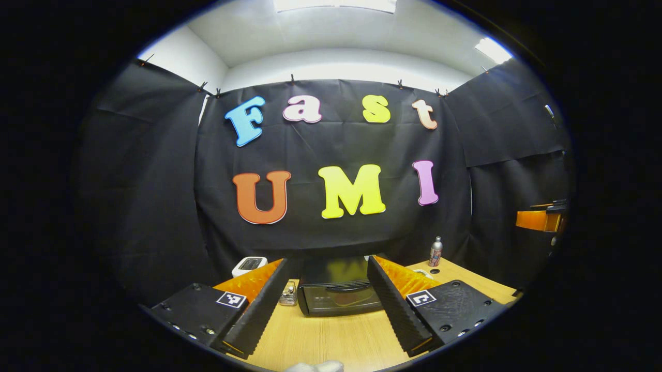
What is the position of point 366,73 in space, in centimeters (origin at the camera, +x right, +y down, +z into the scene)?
(27.1, -98.5, 90.8)

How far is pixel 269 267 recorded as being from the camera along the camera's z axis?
120mm

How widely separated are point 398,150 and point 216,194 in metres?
1.011

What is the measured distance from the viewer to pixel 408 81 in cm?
91.1

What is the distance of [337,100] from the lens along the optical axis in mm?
842

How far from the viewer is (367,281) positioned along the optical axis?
1.264 feet

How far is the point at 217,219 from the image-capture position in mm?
686

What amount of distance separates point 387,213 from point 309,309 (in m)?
0.628

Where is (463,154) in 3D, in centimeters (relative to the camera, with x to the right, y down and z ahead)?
(85.4, -26.0, 78.7)

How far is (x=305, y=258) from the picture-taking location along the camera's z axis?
74.3cm

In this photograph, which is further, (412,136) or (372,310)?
(412,136)

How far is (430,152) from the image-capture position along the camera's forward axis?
2.780 ft

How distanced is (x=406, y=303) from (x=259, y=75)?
1.431m

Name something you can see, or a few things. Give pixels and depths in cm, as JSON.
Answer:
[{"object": "small metal bottle", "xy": [436, 251], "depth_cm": 60.0}, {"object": "white toaster", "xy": [249, 264], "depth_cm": 55.8}, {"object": "black electric oven", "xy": [336, 297], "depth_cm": 37.6}]

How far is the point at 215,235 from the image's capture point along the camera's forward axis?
27.62 inches

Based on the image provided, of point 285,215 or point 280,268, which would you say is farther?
point 285,215

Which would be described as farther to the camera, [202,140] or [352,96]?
[352,96]

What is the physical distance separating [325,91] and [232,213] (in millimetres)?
942
